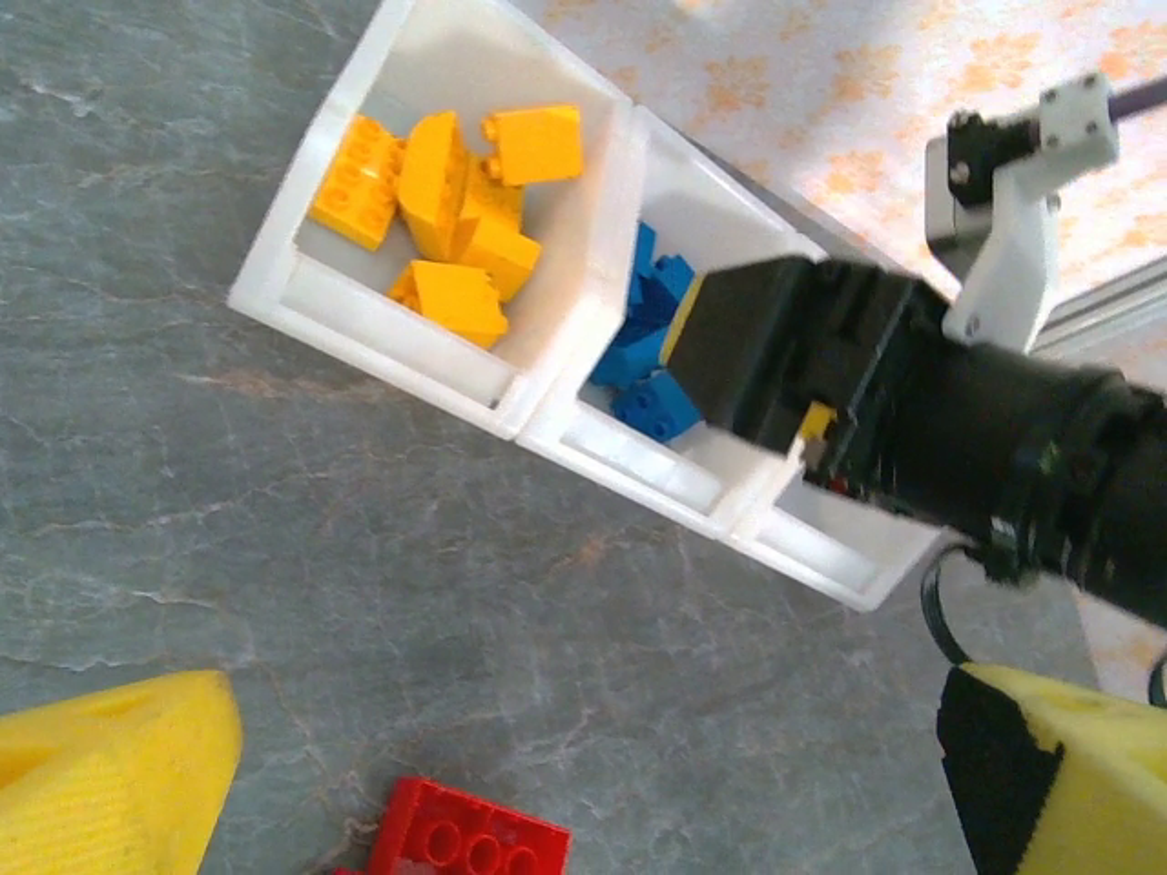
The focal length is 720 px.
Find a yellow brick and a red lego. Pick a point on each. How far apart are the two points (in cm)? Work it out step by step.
Yellow brick: pixel (537, 141), depth ≈ 32.8 cm
Red lego: pixel (451, 830), depth ≈ 23.6 cm
Difference in the image plane ≈ 26.8 cm
Depth difference = 32.8 − 23.6 = 9.2 cm
Straight-line distance = √(difference in the image plane² + depth difference²) = √(26.8² + 9.2²) = 28.3 cm
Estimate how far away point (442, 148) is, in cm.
32.2
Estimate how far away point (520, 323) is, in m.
0.316
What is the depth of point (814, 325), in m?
0.217
